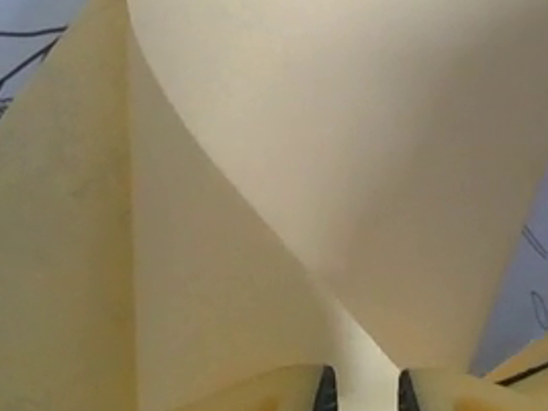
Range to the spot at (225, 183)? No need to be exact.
12 centimetres.
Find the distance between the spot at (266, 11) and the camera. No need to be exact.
12 centimetres.
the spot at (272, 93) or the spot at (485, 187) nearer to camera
The spot at (272, 93).
